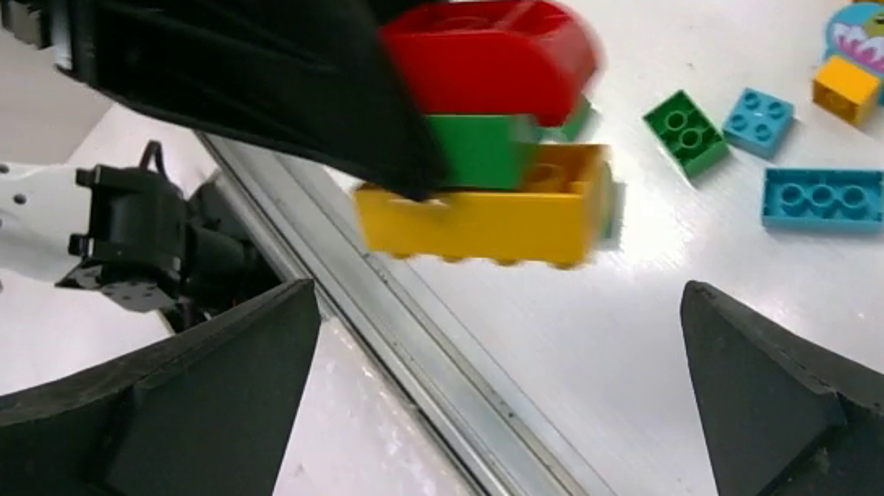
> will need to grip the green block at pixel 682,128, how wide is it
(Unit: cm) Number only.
3.2
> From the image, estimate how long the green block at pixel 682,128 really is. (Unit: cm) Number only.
5.1
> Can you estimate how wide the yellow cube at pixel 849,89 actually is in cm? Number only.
3.7
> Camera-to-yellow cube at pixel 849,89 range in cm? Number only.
35.9
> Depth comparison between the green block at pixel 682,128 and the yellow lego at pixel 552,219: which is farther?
green block
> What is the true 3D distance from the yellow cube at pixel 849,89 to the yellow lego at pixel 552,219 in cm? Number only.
27.8
